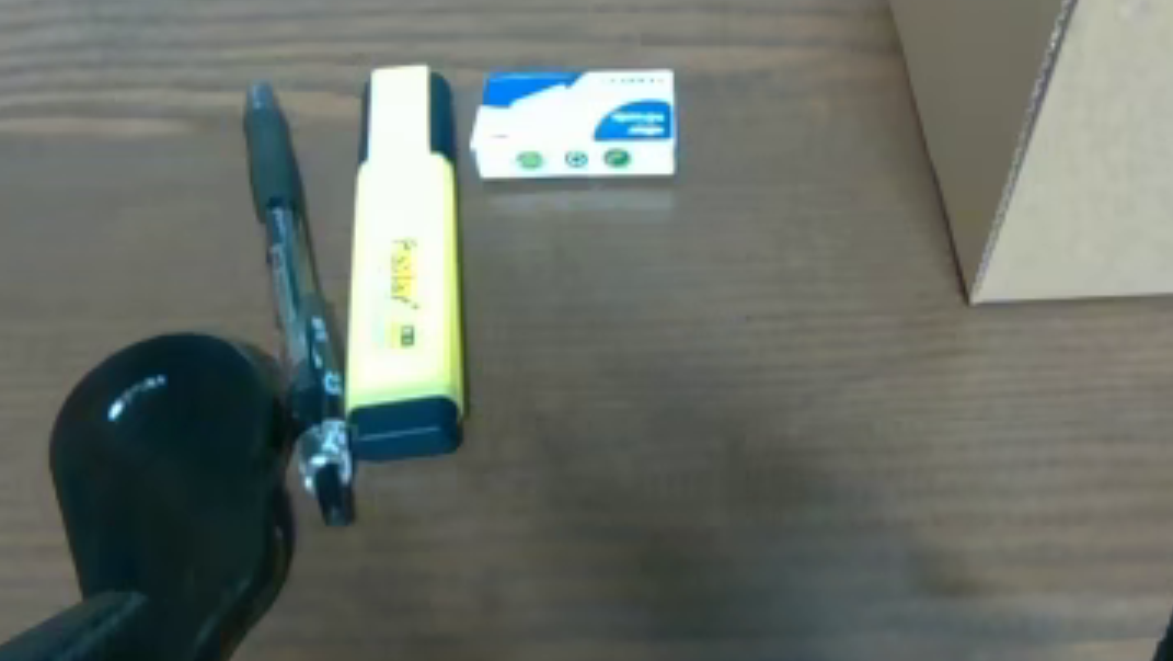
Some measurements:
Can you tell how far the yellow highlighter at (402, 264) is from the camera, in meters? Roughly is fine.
That's 0.25 meters.
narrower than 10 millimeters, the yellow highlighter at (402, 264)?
No.
